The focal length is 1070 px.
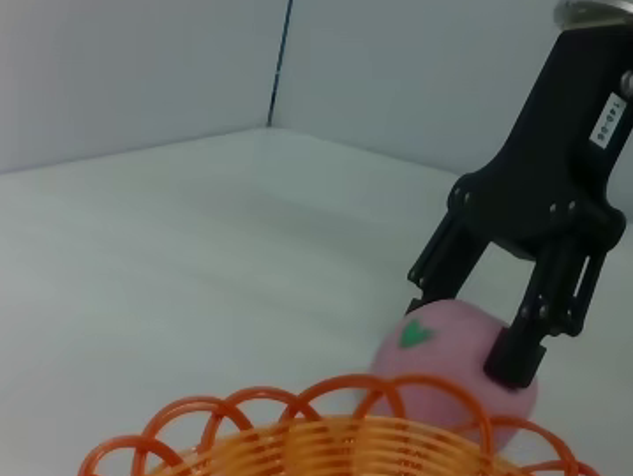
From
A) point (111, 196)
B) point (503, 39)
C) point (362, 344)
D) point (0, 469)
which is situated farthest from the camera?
point (503, 39)

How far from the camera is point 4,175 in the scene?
0.656 m

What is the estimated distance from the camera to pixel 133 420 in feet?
1.306

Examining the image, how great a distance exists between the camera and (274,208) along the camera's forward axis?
2.292 ft

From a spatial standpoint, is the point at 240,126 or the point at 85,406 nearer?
the point at 85,406

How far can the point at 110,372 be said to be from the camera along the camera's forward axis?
0.431 meters

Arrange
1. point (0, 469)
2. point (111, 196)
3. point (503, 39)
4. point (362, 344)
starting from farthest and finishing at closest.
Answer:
point (503, 39) → point (111, 196) → point (362, 344) → point (0, 469)

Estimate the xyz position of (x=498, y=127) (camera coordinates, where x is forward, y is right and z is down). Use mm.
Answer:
(866, 145, -88)

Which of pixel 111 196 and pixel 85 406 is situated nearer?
pixel 85 406

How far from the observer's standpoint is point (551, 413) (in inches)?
18.82

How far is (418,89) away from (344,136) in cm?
7.7

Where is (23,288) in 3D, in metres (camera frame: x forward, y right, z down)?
(0.501, -0.137, 0.024)

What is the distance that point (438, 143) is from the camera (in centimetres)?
89.2

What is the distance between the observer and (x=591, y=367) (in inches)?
21.17

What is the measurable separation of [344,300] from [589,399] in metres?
0.134

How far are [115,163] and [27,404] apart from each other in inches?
14.29

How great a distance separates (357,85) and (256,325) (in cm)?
43.8

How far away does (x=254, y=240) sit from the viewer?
0.631 meters

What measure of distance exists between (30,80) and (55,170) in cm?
6.9

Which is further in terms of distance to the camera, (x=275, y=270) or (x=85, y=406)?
(x=275, y=270)

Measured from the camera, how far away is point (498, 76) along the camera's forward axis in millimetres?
858

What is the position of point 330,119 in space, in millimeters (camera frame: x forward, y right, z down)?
(922, 12, -102)
